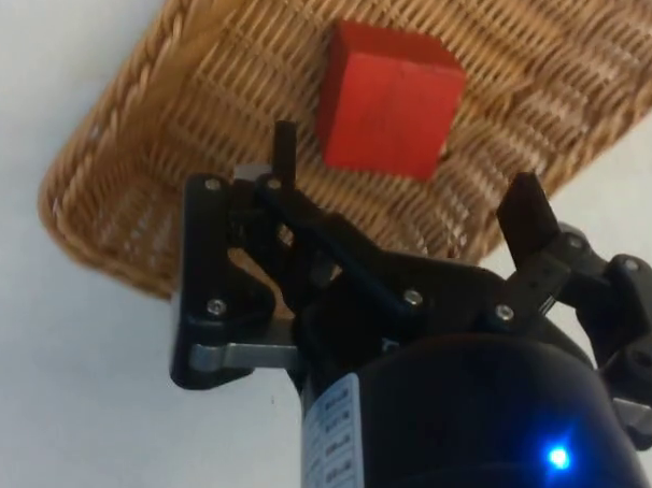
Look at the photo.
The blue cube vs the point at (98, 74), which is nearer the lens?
not visible

Point to a cube.
(388, 100)

